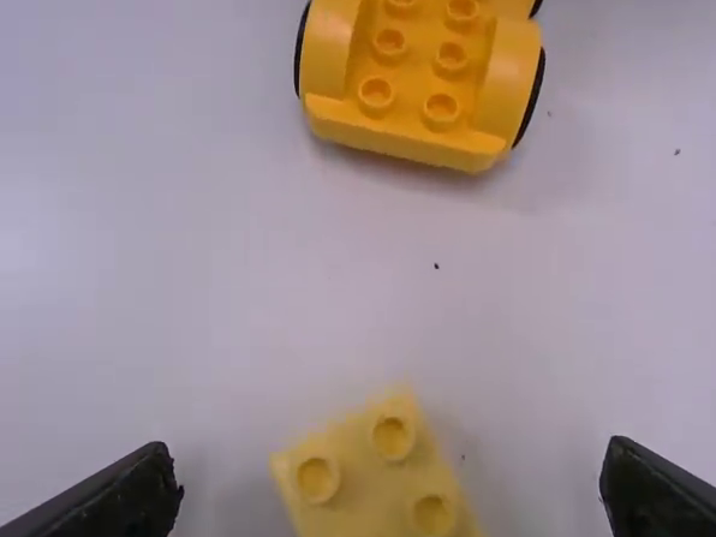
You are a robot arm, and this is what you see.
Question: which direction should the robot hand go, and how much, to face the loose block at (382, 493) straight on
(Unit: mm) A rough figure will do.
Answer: left by 1mm and down by 3mm

